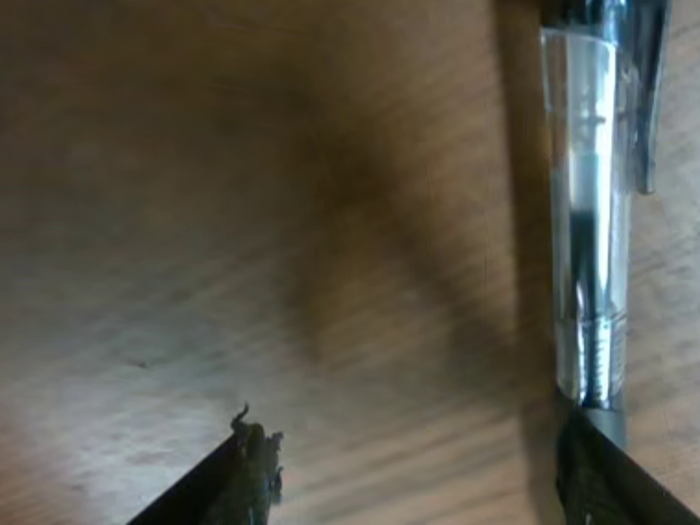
> Point x=4, y=371: how much farther than point x=286, y=39?
approx. 3.8 centimeters
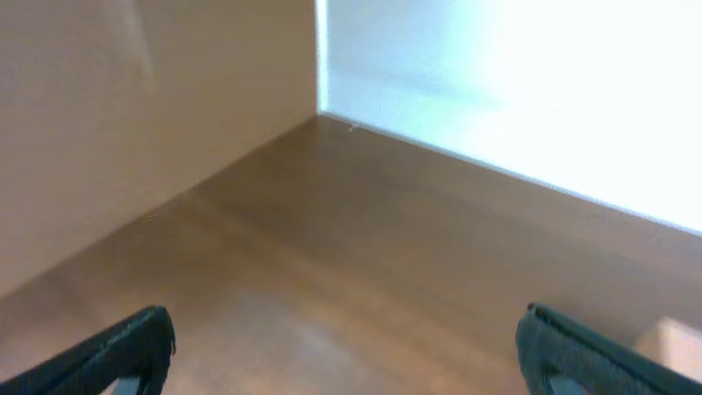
> Point x=337, y=248: how much farther than point x=642, y=377?
approx. 46.9 centimeters
